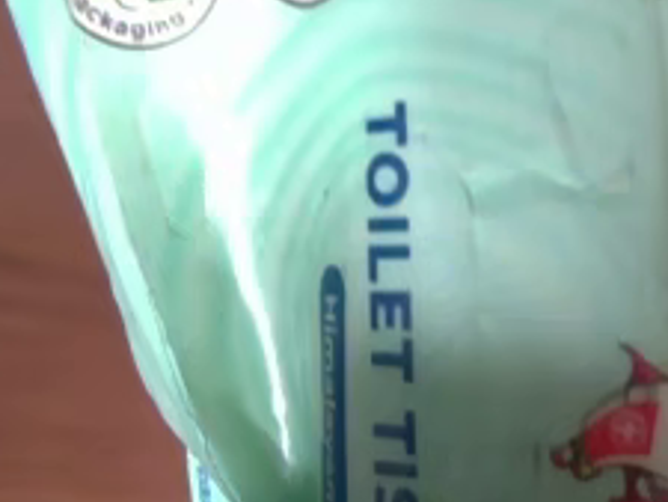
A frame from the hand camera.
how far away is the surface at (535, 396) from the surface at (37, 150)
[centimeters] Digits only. 35.1
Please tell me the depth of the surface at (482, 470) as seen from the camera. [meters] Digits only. 0.066
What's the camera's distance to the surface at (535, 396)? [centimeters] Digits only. 6.6
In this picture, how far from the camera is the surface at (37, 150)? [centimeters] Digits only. 38.9
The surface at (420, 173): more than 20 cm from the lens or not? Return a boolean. false
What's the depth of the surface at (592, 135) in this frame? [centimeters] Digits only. 6.6
